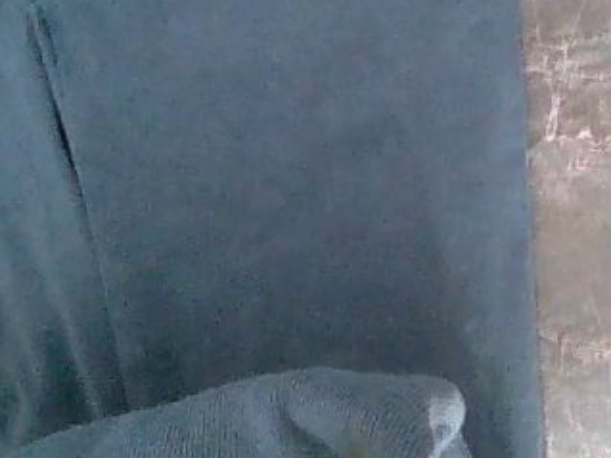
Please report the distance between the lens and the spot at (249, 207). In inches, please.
7.4
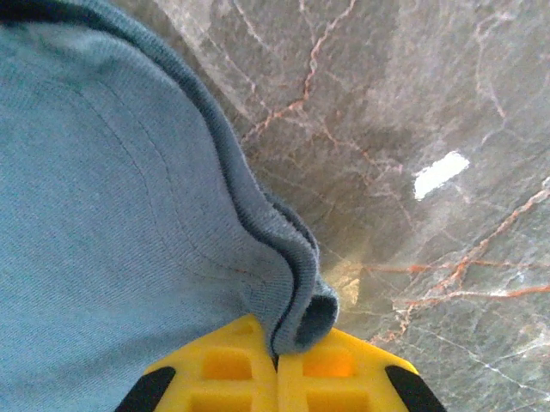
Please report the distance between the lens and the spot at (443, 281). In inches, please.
3.3
